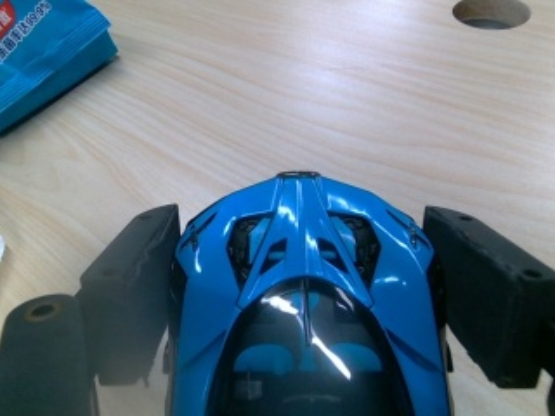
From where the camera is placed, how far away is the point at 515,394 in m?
0.125

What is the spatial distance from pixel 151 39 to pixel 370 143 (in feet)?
0.680

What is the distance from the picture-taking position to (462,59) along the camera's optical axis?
23.6 cm

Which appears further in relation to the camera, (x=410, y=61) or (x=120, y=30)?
(x=120, y=30)

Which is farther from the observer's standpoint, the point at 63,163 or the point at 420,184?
the point at 63,163

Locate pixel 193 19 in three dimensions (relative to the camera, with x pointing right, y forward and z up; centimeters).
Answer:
(-7.0, 31.1, 15.7)

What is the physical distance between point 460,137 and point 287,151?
0.090 meters

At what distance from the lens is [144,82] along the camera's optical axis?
26.3 cm

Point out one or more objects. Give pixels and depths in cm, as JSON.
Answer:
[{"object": "car", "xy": [302, 260], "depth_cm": 7.2}]

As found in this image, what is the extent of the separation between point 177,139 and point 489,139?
0.169m

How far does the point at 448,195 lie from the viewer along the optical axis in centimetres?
17.6

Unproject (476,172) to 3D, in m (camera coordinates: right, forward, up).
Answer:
(0.095, 0.182, 0.017)

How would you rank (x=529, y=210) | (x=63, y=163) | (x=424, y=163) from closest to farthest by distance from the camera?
(x=529, y=210), (x=424, y=163), (x=63, y=163)

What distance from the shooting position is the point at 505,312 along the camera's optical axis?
0.225ft

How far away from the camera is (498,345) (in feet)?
0.231

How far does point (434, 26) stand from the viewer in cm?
26.2

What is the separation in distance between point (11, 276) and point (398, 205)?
7.31 inches

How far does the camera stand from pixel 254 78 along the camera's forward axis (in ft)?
0.819
